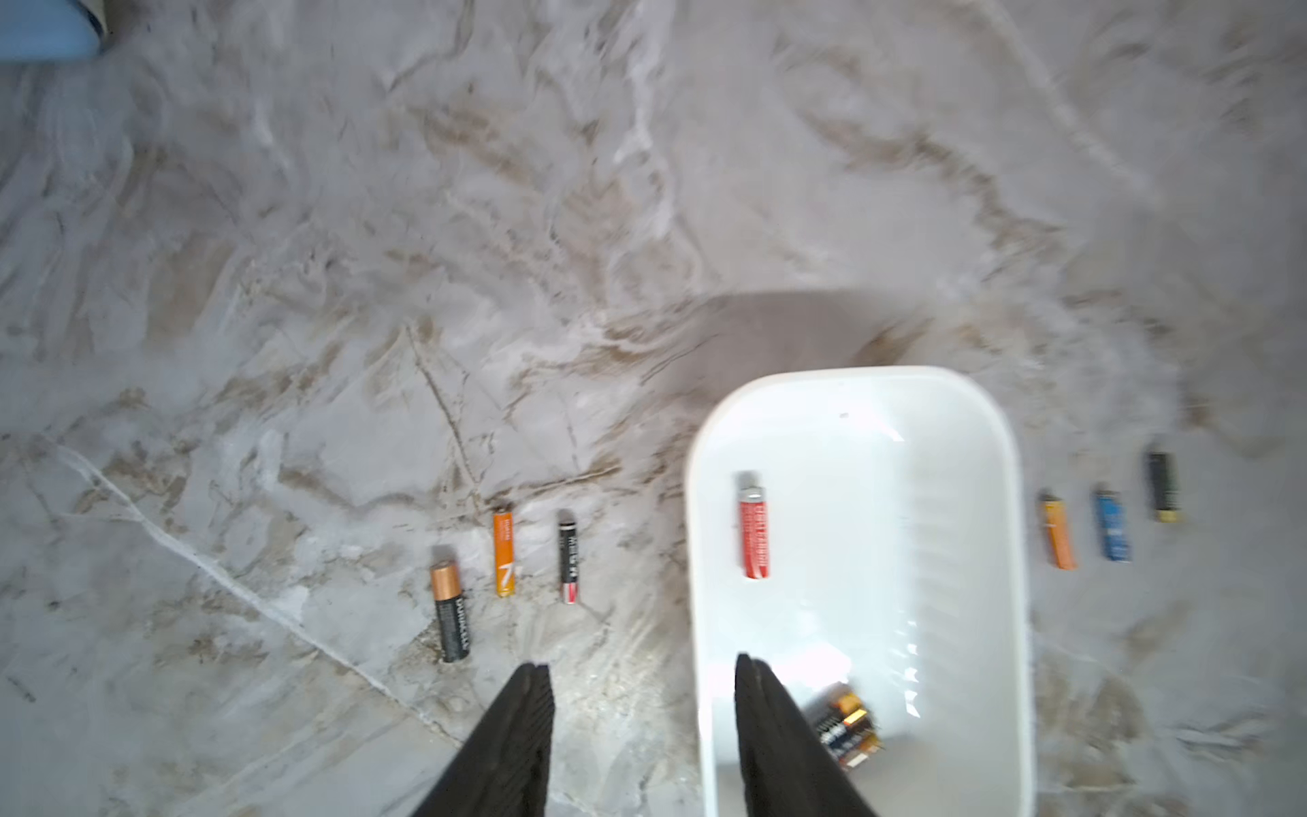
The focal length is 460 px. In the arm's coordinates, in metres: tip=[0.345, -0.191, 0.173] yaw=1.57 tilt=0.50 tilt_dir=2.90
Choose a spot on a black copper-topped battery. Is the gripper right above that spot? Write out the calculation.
Black copper-topped battery: at (449, 613)
Where the gripper would land: (608, 525)
Gap right in the image ≈ -0.083 m
Gap up in the image ≈ -0.038 m
Image right, in the arm's axes = (cos(yaw), sin(yaw)) = (cos(1.57), sin(1.57)) = (0.001, 1.000)
Image up, in the arm's axes = (-sin(yaw), cos(yaw)) = (-1.000, 0.001)
Move = gap right * image right + gap up * image up = -0.083 * (0.001, 1.000) + (-0.038) * (-1.000, 0.001) = (0.038, -0.083) m
New position = tip + move = (0.345, -0.191) + (0.038, -0.083) = (0.383, -0.274) m
Distance to move = sqrt(0.038^2 + (-0.083)^2) = 0.091 m
Lined up (within 0.02 m)? 0.091 >= 0.02, so no
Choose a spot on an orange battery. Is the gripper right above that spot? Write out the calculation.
Orange battery: at (502, 553)
Where the gripper would land: (608, 525)
Gap right in the image ≈ -0.056 m
Gap up in the image ≈ -0.011 m
Image right, in the arm's axes = (cos(yaw), sin(yaw)) = (cos(1.57), sin(1.57)) = (0.001, 1.000)
Image up, in the arm's axes = (-sin(yaw), cos(yaw)) = (-1.000, 0.001)
Move = gap right * image right + gap up * image up = -0.056 * (0.001, 1.000) + (-0.011) * (-1.000, 0.001) = (0.011, -0.056) m
New position = tip + move = (0.345, -0.191) + (0.011, -0.056) = (0.356, -0.247) m
Distance to move = sqrt(0.011^2 + (-0.056)^2) = 0.057 m
Lined up (within 0.02 m)? 0.057 >= 0.02, so no
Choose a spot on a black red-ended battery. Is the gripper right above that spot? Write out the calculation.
Black red-ended battery: at (568, 562)
Where the gripper would land: (608, 525)
Gap right in the image ≈ -0.022 m
Gap up in the image ≈ -0.018 m
Image right, in the arm's axes = (cos(yaw), sin(yaw)) = (cos(1.57), sin(1.57)) = (0.001, 1.000)
Image up, in the arm's axes = (-sin(yaw), cos(yaw)) = (-1.000, 0.001)
Move = gap right * image right + gap up * image up = -0.022 * (0.001, 1.000) + (-0.018) * (-1.000, 0.001) = (0.018, -0.022) m
New position = tip + move = (0.345, -0.191) + (0.018, -0.022) = (0.363, -0.213) m
Distance to move = sqrt(0.018^2 + (-0.022)^2) = 0.028 m
Lined up (within 0.02 m)? 0.028 >= 0.02, so no
